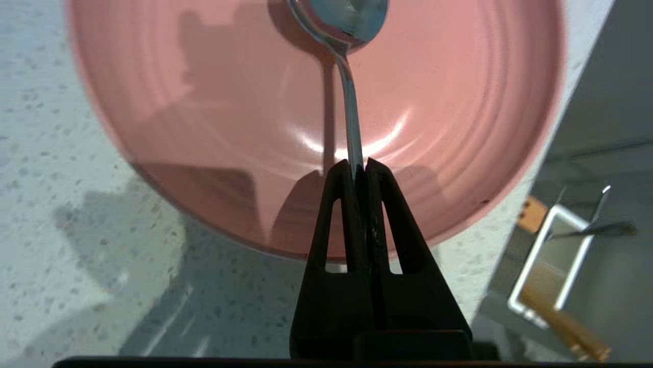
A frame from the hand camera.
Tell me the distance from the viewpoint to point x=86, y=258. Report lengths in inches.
5.2 inches
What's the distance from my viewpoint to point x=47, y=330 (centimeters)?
12.8 centimeters
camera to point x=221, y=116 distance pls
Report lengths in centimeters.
14.2 centimeters
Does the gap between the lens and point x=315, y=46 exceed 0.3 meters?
No
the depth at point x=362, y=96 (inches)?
6.0 inches
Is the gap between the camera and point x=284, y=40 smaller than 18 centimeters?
Yes
